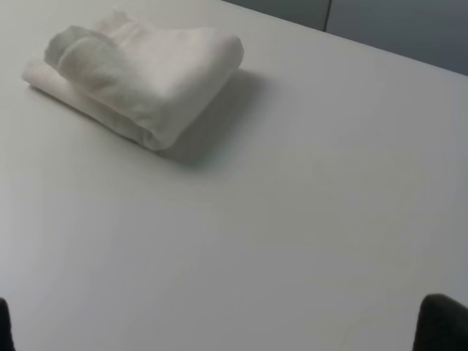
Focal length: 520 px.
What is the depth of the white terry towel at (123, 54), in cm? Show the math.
Physical span ≈ 15.6 cm
Endpoints: (73, 26), (208, 102)
Apparent span = √((208 - 73)² + (102 - 26)²) = 155 px
Distance from the camera = focal length × physical span / apparent span = 520 × 15.6 / 155 = 52.3 cm
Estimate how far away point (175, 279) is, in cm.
41.7
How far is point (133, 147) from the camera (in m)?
0.52
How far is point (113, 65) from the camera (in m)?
0.51
